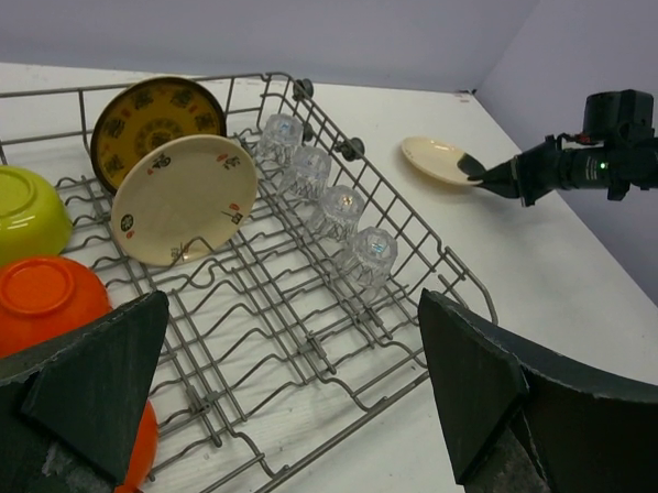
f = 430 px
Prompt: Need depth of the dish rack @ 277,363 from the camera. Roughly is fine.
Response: ~42 cm

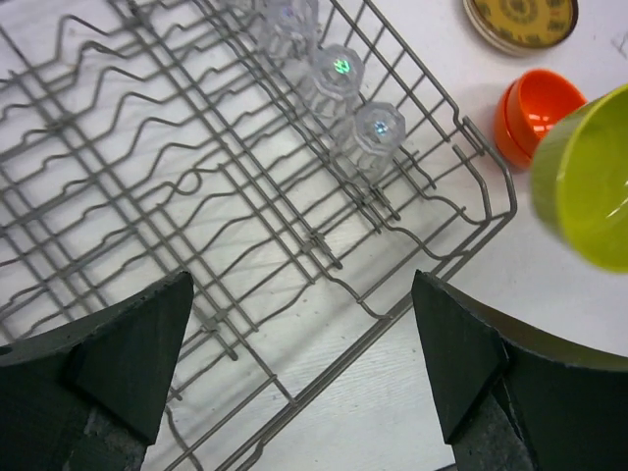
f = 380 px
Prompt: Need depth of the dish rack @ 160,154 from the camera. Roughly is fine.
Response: ~35 cm

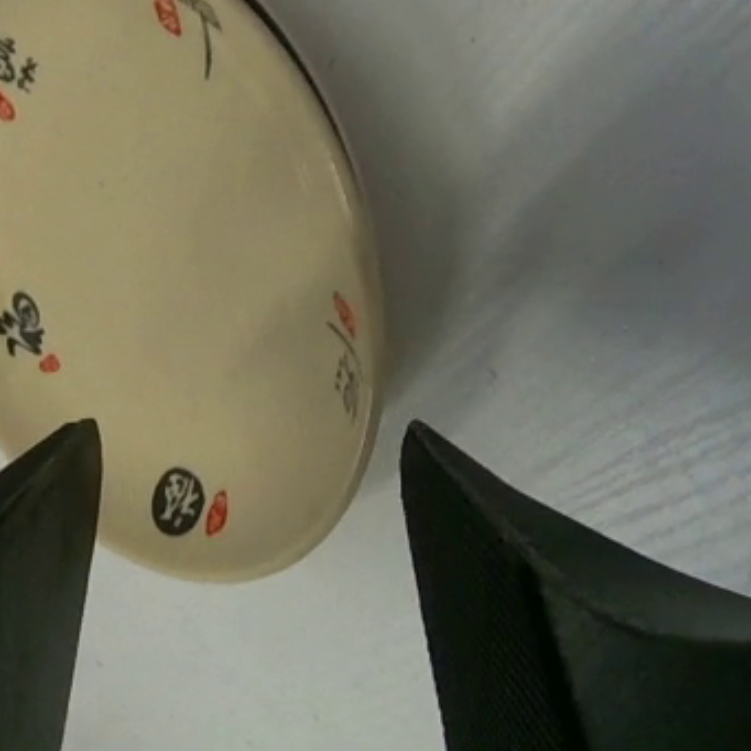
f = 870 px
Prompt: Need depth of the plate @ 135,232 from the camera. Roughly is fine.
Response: ~21 cm

